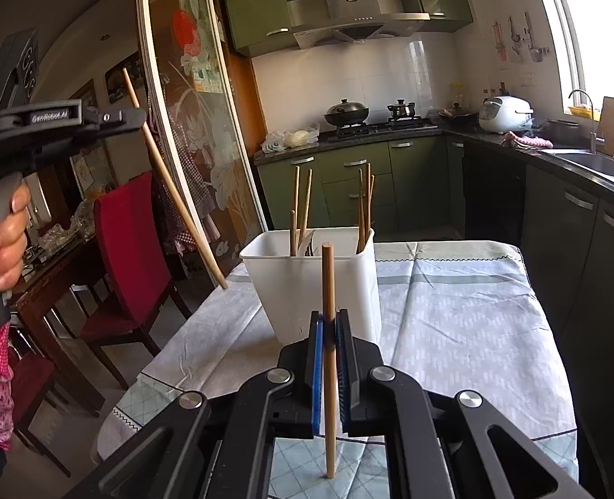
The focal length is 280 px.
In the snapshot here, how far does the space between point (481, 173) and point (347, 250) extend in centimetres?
126.6

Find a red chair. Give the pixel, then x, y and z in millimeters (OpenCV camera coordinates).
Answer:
[129,249], at (-751, -2, 1015)

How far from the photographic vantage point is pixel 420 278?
0.440 metres

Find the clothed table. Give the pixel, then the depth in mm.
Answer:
[464, 318], 339 mm

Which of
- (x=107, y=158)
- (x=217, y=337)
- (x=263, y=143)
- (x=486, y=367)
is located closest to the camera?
(x=486, y=367)

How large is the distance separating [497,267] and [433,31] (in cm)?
231.1

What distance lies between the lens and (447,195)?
176.2 cm

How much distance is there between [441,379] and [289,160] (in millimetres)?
1683

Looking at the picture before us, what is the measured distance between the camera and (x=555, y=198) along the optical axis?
25.39 inches

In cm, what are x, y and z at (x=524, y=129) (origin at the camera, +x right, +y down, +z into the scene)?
(115.7, -66.0, 107.2)

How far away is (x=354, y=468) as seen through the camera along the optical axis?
20.7cm

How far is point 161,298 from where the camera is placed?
1263 mm

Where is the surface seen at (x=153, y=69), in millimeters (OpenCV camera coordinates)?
(-566, -645, 745)

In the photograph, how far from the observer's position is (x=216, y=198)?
1.262 metres

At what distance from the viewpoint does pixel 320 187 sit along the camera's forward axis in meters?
1.835

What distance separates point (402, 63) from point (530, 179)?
163.6cm

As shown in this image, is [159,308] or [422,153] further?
[422,153]

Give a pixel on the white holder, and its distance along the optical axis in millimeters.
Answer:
[291,281], 295 millimeters

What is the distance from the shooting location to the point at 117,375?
1191 mm

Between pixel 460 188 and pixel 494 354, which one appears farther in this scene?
pixel 460 188
